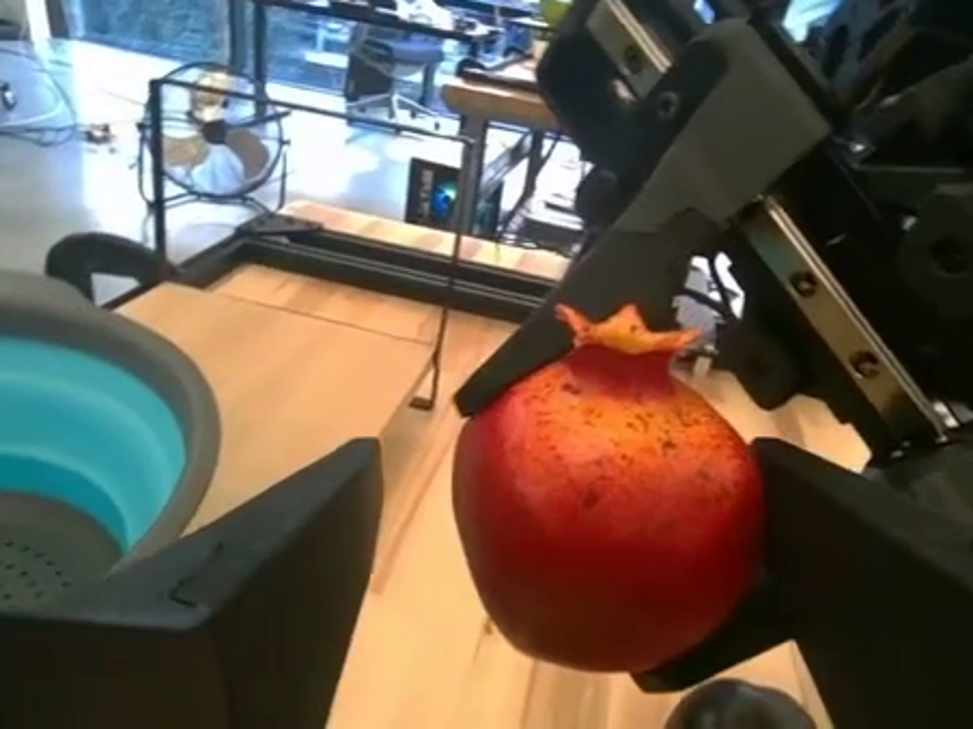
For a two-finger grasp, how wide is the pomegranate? Roughly 4.1 cm.
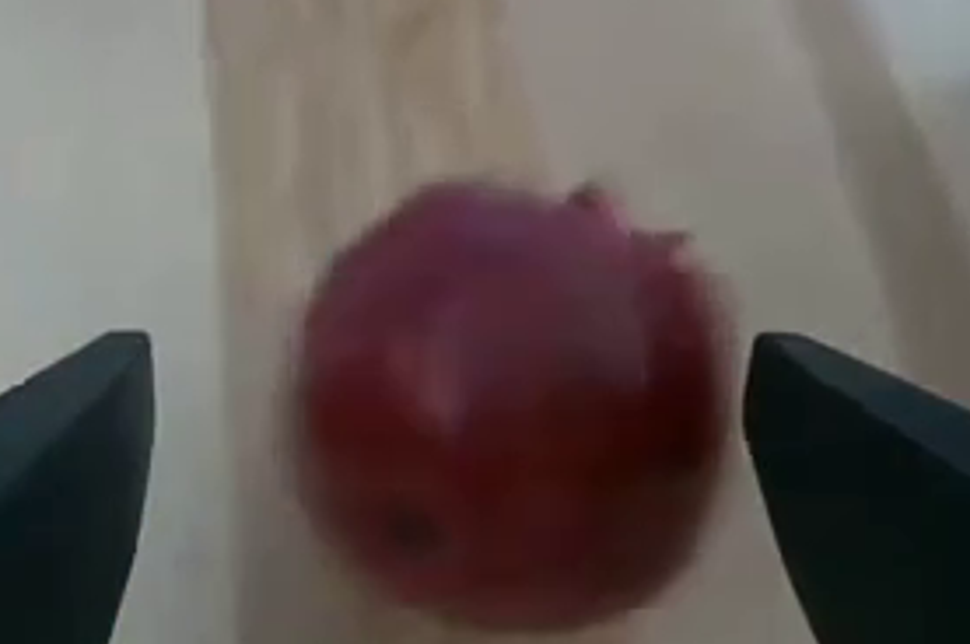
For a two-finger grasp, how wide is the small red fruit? Roughly 4.1 cm.
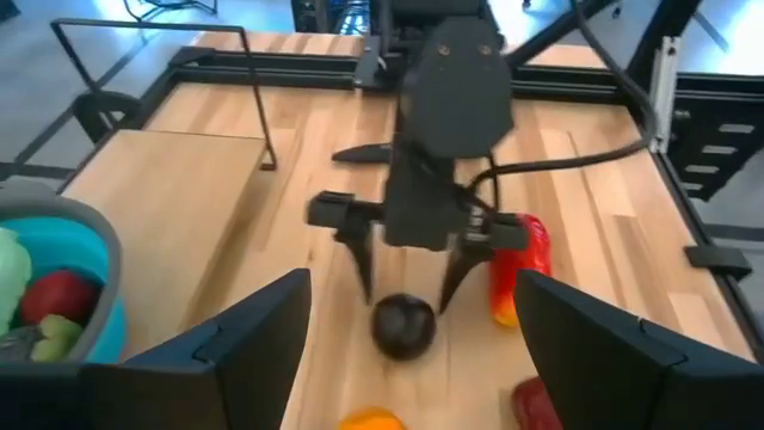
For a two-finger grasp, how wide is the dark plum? Roughly 5.4 cm.
